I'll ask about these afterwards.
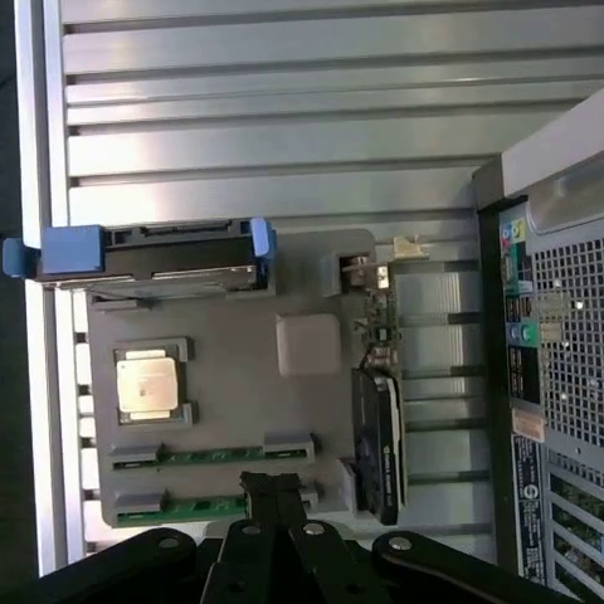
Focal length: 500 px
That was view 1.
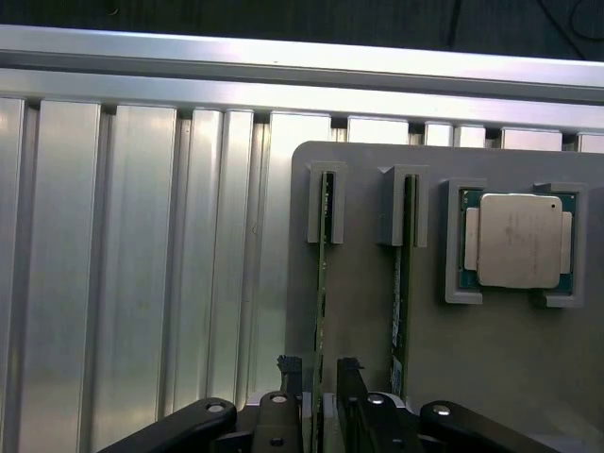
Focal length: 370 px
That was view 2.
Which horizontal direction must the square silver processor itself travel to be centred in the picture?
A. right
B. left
B
